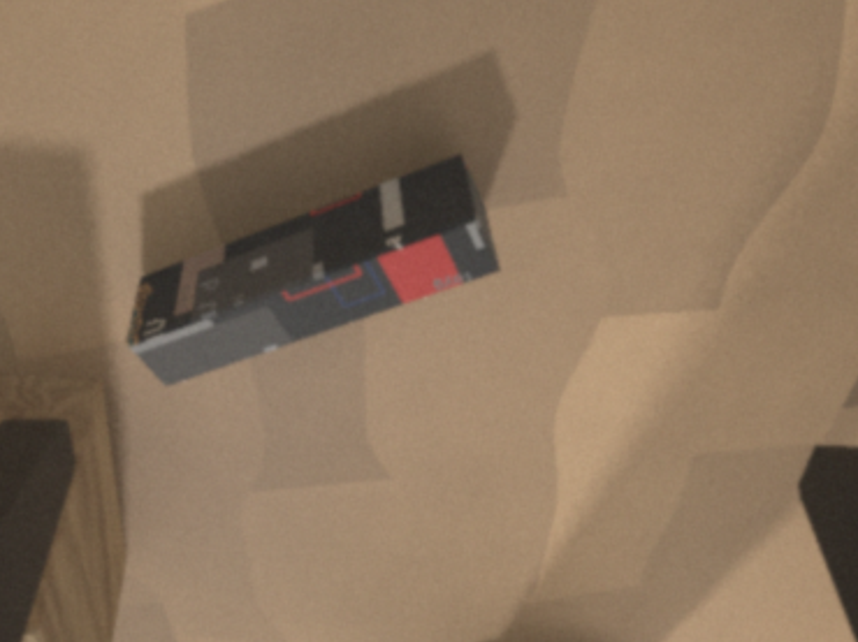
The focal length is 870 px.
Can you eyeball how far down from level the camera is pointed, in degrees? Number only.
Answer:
45
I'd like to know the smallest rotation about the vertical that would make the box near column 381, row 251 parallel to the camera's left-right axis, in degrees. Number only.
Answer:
21
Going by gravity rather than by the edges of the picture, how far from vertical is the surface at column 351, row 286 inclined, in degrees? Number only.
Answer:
90
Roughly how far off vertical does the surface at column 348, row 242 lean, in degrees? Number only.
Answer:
0
